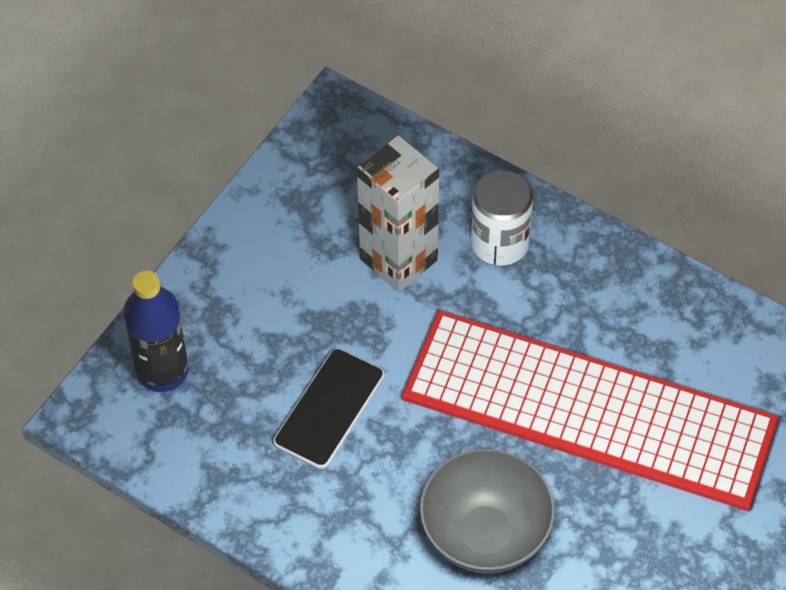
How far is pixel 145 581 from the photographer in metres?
3.32

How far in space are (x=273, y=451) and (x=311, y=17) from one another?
1321mm

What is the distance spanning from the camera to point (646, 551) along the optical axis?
8.681 ft

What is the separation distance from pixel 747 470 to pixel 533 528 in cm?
26.6

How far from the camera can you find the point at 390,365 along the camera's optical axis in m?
2.78

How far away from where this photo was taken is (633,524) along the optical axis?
8.743 ft

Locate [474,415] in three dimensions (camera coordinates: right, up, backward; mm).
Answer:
(98, -145, -2727)

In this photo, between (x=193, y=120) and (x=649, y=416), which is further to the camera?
(x=193, y=120)

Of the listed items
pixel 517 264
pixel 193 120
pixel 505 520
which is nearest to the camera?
pixel 505 520

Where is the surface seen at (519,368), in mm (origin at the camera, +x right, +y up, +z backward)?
(154, -89, -2761)

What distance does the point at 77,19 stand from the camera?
12.691 ft

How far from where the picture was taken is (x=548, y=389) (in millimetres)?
2742

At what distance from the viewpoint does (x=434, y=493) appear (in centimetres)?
264.6

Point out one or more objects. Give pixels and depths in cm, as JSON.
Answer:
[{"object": "keyboard", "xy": [592, 409], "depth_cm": 272.7}, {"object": "can", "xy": [501, 217], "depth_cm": 276.3}]

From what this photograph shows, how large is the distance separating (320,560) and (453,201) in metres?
0.53

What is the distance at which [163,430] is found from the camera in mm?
2735

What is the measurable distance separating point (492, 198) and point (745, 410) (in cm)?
39.8

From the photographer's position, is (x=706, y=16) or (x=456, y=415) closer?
(x=456, y=415)
